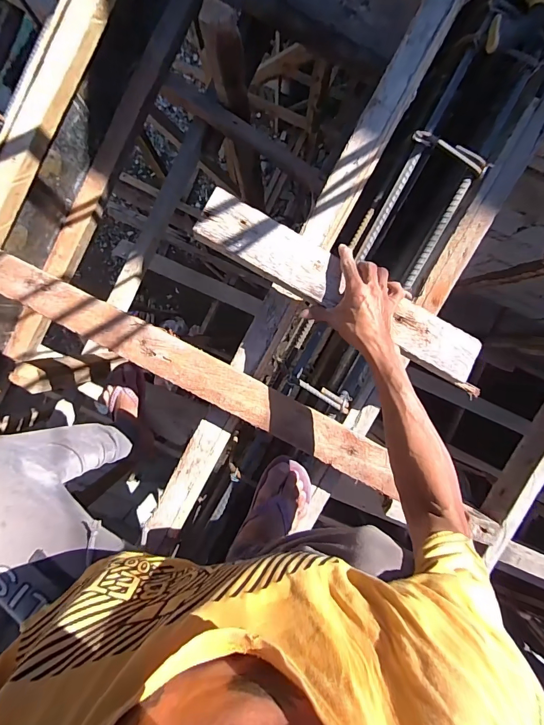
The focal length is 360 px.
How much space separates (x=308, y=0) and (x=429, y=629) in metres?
1.176

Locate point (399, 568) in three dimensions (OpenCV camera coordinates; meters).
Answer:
(0.107, 0.173, 0.305)

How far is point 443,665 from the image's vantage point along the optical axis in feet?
0.670

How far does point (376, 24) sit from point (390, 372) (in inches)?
33.81

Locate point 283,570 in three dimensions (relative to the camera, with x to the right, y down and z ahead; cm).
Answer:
(0.9, 16.3, 28.4)

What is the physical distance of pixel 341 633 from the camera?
23.7 centimetres

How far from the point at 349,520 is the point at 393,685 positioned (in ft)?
7.199

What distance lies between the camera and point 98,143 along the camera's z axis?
2.778 ft

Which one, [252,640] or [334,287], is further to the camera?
[334,287]

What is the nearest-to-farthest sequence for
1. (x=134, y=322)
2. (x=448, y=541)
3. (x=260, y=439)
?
1. (x=448, y=541)
2. (x=134, y=322)
3. (x=260, y=439)

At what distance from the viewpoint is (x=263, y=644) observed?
0.215 m

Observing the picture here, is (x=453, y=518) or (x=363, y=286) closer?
(x=453, y=518)

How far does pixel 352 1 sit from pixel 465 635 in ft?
3.599

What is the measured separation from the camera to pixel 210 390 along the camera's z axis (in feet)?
2.000

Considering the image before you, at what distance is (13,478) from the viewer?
54.1cm

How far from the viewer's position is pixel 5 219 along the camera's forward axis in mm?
641

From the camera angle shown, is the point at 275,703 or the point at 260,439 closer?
the point at 275,703

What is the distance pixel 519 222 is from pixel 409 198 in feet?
2.970

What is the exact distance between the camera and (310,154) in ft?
8.283

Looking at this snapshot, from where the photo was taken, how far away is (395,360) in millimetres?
476

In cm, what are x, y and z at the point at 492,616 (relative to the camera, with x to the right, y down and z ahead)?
(15.6, 18.0, 25.7)

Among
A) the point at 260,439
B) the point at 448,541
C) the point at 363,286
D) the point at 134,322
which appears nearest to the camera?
the point at 448,541

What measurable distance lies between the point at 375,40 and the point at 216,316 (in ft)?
5.886
